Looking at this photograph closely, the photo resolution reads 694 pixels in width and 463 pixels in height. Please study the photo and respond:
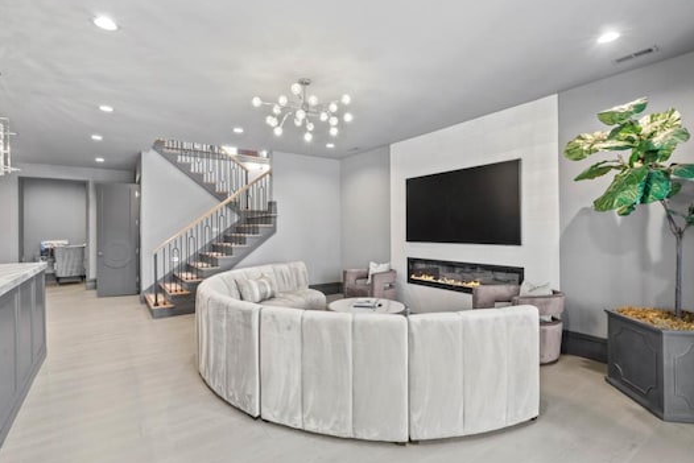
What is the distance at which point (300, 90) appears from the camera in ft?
12.0

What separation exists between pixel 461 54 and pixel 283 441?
3501mm

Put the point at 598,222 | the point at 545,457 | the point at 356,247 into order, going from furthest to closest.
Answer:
the point at 356,247 → the point at 598,222 → the point at 545,457

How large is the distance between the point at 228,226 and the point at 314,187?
2.17 meters

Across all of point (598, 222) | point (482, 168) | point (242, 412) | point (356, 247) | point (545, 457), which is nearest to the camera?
point (545, 457)

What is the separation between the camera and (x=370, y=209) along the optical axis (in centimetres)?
740

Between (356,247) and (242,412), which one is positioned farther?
(356,247)

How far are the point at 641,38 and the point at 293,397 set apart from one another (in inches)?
161

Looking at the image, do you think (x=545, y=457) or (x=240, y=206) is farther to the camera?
(x=240, y=206)

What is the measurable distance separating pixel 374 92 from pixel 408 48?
1.07 m

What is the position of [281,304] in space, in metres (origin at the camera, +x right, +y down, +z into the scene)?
(-0.91, 0.99, 4.89)

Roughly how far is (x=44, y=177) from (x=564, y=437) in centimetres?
1062

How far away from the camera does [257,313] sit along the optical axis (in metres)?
2.71

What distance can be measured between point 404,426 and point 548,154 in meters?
3.63

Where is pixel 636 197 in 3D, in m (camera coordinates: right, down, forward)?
(2.28, -0.28, 2.87)

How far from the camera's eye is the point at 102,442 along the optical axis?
245 cm

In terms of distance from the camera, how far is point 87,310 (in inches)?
247

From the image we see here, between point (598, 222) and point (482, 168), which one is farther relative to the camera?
point (482, 168)

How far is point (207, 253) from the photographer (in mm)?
7405

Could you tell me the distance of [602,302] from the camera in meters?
3.96

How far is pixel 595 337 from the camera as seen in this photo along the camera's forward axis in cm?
404

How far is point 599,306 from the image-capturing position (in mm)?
3985

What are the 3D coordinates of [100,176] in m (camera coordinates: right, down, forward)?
(-6.30, -1.43, 8.87)
